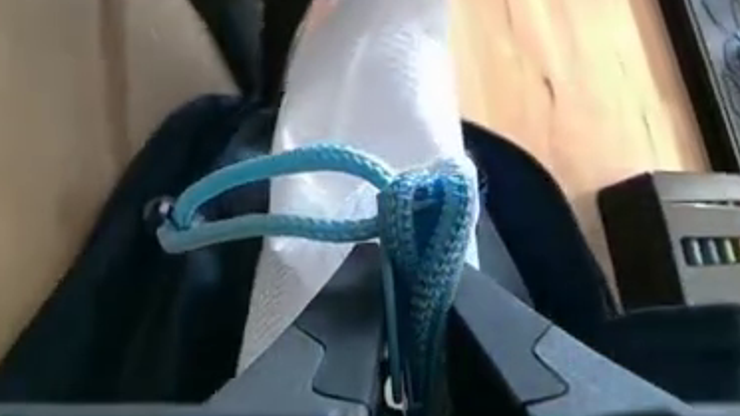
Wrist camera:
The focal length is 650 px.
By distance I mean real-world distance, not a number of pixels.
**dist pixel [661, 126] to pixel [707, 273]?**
14.9 cm

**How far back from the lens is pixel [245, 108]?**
26.0 cm

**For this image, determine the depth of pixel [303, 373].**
6.5 cm

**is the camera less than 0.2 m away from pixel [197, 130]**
No

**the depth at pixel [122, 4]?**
25.0 cm

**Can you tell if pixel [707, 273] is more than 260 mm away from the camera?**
Yes

